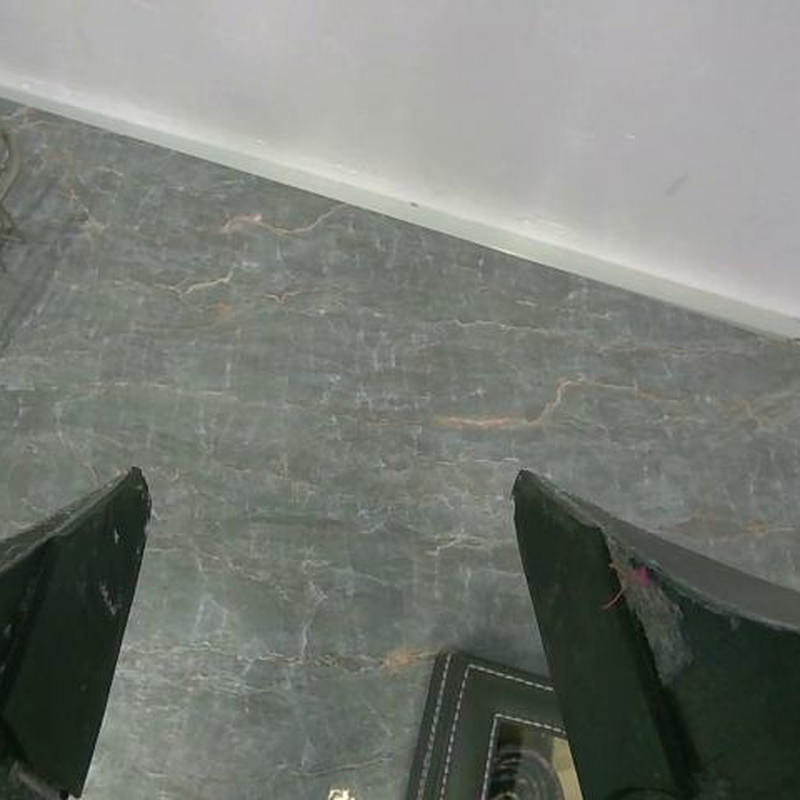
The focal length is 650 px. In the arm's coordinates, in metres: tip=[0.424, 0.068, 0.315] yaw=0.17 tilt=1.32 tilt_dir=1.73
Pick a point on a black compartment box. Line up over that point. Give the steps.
Black compartment box: pixel (492, 732)
Where the gripper would land: (311, 638)
Gap right in the picture ≈ 0.091 m
Gap up in the picture ≈ -0.053 m
Picture right, in the arm's axes = (cos(yaw), sin(yaw)) = (cos(0.17), sin(0.17)) = (0.986, 0.169)
Picture up, in the arm's axes = (-sin(yaw), cos(yaw)) = (-0.169, 0.986)
Move = gap right × picture right + gap up × picture up = 0.091 × (0.986, 0.169) + (-0.053) × (-0.169, 0.986) = (0.099, -0.037) m
New position = tip + move = (0.424, 0.068) + (0.099, -0.037) = (0.523, 0.031) m
Length of the move = √(0.099² + (-0.037)²) = 0.106 m
Already lined up (within 0.02 m)? 0.106 ≥ 0.02, so no
